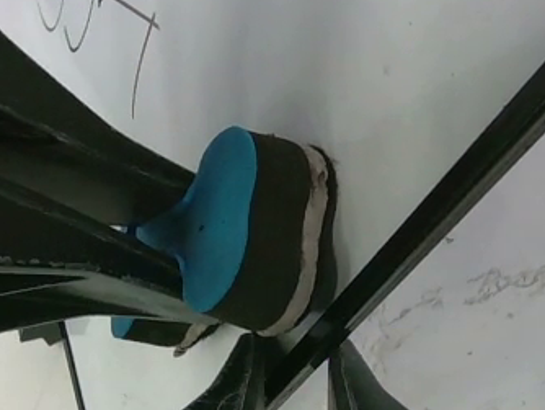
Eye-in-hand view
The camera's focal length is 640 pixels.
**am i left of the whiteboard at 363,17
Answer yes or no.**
Yes.

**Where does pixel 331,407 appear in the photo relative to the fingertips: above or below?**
Below.

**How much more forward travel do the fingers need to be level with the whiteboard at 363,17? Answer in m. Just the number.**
0.029

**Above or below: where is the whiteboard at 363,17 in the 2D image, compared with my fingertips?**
Above.

